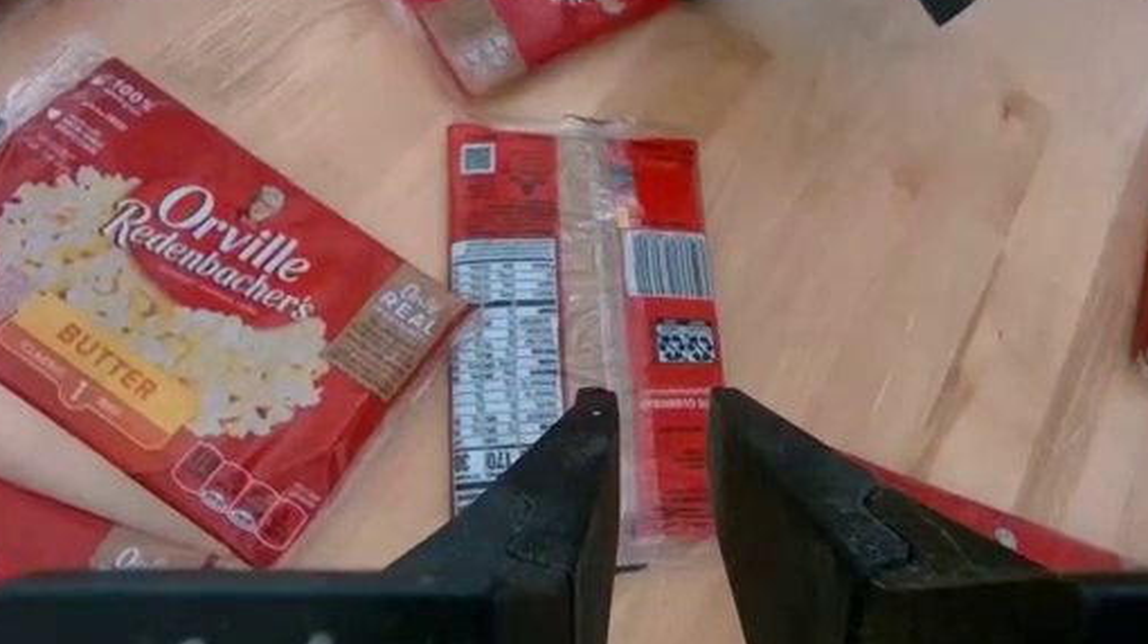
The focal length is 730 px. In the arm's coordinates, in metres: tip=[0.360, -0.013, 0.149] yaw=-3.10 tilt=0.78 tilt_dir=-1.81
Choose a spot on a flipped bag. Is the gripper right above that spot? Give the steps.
Flipped bag: pixel (577, 323)
Going straight down, the gripper lands at: (515, 529)
Offset right in the picture ≈ 0.016 m
Offset up in the picture ≈ 0.069 m
Picture right, in the arm's axes = (cos(yaw), sin(yaw)) = (cos(-3.10), sin(-3.10)) = (-0.999, -0.042)
Picture up, in the arm's axes = (-sin(yaw), cos(yaw)) = (0.042, -0.999)
Move = offset right × picture right + offset up × picture up = 0.016 × (-0.999, -0.042) + 0.069 × (0.042, -0.999) = (-0.013, -0.070) m
New position = tip + move = (0.360, -0.013) + (-0.013, -0.070) = (0.347, -0.083) m
Length of the move = √((-0.013)² + (-0.070)²) = 0.071 m
Lined up (within 0.02 m)? 0.071 ≥ 0.02, so no
